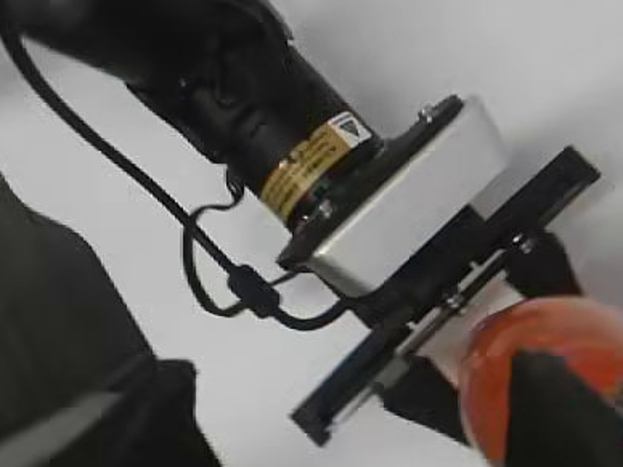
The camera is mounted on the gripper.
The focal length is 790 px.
Q1. What's farther from the viewpoint: the surface at <254, 366> or the surface at <565, 451>? Format: JSON
A1. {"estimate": "surface at <254, 366>"}

Q2. For my depth test, please say which of the surface at <174, 105> and the surface at <153, 231> is the farther object. Format: JSON
A2. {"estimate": "surface at <153, 231>"}

Q3. How do the surface at <0, 84> and the surface at <429, 334> compare, which is closer to the camera? Format: JSON
A3. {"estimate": "surface at <429, 334>"}

Q4. What is the distance between the camera and the surface at <323, 222>? Give it in cm. Format: JSON
A4. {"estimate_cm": 24.7}

